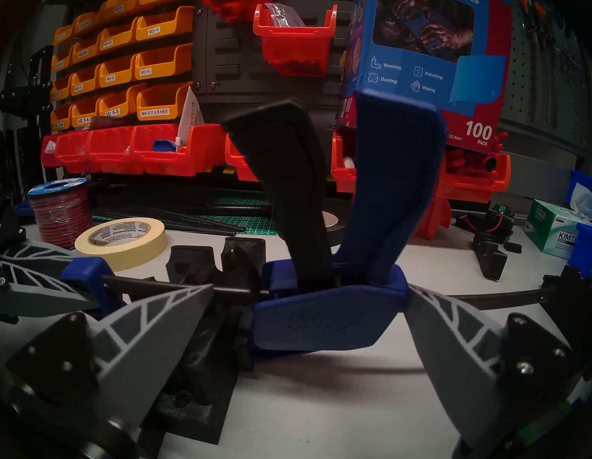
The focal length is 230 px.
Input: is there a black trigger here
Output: yep
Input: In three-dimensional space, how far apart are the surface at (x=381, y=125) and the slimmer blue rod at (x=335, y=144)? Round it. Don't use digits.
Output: not found
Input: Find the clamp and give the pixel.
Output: (x=323, y=307)
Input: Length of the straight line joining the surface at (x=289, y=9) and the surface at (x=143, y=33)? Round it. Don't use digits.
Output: twenty-eight centimetres
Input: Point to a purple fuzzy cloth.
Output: not in the image
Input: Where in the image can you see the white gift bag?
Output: can't see any white gift bag
